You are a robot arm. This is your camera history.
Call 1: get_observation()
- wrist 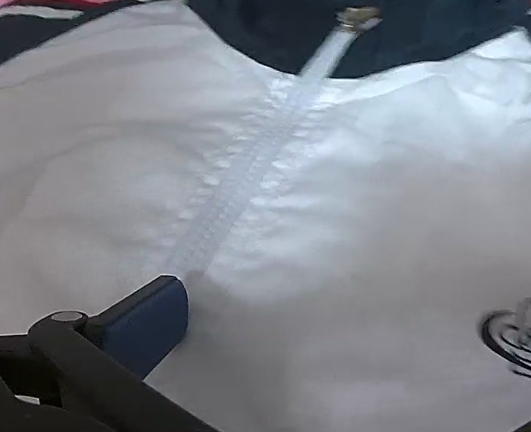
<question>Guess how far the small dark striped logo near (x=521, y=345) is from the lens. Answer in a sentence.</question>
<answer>The depth is 12.8cm.</answer>
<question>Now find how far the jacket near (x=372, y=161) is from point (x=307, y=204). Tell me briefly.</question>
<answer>Roughly 2.8cm in a straight line.</answer>
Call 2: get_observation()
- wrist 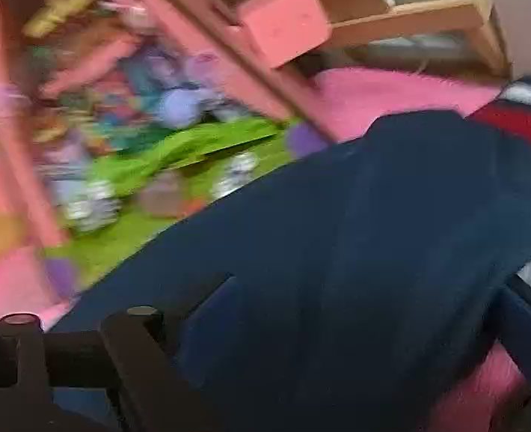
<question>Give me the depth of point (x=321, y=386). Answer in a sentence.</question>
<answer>Its depth is about 12.4cm.</answer>
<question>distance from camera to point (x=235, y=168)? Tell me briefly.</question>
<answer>Depth: 23.3cm.</answer>
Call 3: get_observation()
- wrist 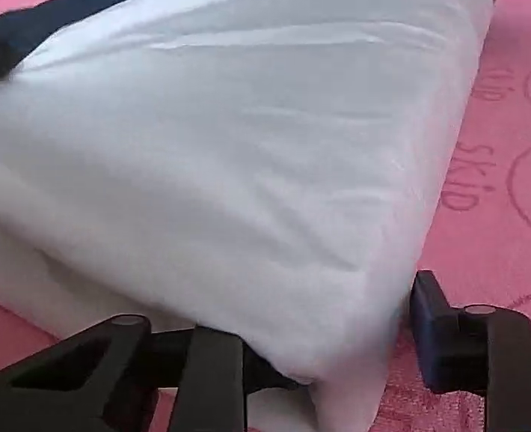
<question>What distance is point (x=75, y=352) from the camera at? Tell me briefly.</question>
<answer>Close to 8.4cm.</answer>
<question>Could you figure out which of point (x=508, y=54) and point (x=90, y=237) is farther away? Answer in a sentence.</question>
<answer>I think point (x=508, y=54).</answer>
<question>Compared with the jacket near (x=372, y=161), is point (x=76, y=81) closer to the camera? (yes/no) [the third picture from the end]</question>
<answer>no</answer>
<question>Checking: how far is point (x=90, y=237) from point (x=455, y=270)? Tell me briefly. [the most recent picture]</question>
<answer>About 11.8cm apart.</answer>
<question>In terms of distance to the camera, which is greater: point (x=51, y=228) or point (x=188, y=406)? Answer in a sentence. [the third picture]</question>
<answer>It would be point (x=51, y=228).</answer>
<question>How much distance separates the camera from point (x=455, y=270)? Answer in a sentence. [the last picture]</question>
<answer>The depth is 17.9cm.</answer>
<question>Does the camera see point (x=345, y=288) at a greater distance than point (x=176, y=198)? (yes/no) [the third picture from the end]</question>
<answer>no</answer>
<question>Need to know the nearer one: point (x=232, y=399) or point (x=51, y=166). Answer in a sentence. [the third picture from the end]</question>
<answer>Point (x=232, y=399) is closer.</answer>
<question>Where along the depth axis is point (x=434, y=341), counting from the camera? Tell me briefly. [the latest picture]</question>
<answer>Around 9.8cm.</answer>
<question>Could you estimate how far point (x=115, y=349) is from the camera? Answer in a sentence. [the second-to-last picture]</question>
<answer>I'd say 8.5cm.</answer>
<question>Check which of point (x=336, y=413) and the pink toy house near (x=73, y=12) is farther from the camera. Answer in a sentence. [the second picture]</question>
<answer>The pink toy house near (x=73, y=12) is farther.</answer>
